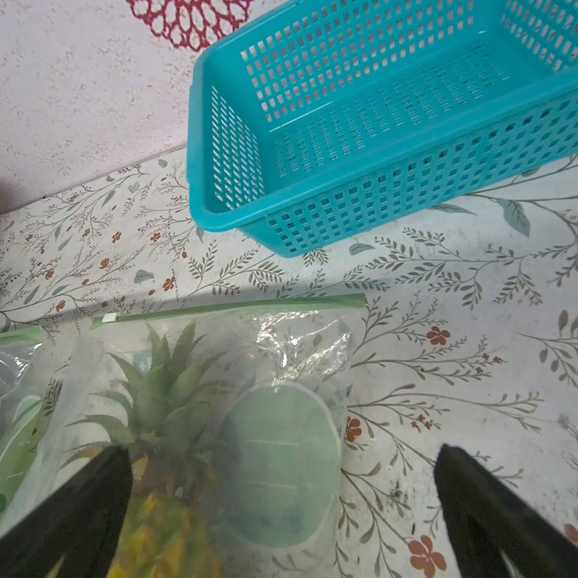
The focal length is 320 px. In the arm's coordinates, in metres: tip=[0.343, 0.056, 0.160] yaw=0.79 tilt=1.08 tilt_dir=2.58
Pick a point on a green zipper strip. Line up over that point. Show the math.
Green zipper strip: pixel (357, 299)
Going straight down, the gripper lands at: (371, 489)
Gap right in the image: about 0.010 m, after correcting for the viewing angle (in raw pixels, the point is left of the landing spot)
Gap up in the image: about 0.121 m
Image right, in the arm's axes = (cos(yaw), sin(yaw)) = (cos(0.79), sin(0.79)) = (0.704, 0.710)
Image up, in the arm's axes = (-sin(yaw), cos(yaw)) = (-0.710, 0.704)
Move = gap right * image right + gap up * image up = 0.010 * (0.704, 0.710) + 0.121 * (-0.710, 0.704) = (-0.079, 0.092) m
Target = tip + move = (0.343, 0.056) + (-0.079, 0.092) = (0.264, 0.148) m
Length of the move = sqrt((-0.079)^2 + 0.092^2) = 0.121 m
Lined up before the move (within 0.02 m)? 0.121 >= 0.02, so no
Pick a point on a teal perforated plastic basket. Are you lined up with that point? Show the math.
Teal perforated plastic basket: pixel (363, 109)
Going straight down, the gripper lands at: (371, 489)
Gap right in the image: about 0.043 m, after correcting for the viewing angle (in raw pixels, the point is left of the landing spot)
Gap up in the image: about 0.363 m
Image right, in the arm's axes = (cos(yaw), sin(yaw)) = (cos(0.79), sin(0.79)) = (0.704, 0.710)
Image up, in the arm's axes = (-sin(yaw), cos(yaw)) = (-0.710, 0.704)
Move = gap right * image right + gap up * image up = 0.043 * (0.704, 0.710) + 0.363 * (-0.710, 0.704) = (-0.227, 0.286) m
Target = tip + move = (0.343, 0.056) + (-0.227, 0.286) = (0.116, 0.342) m
Length of the move = sqrt((-0.227)^2 + 0.286^2) = 0.365 m
Lined up (within 0.02 m)? 0.365 >= 0.02, so no
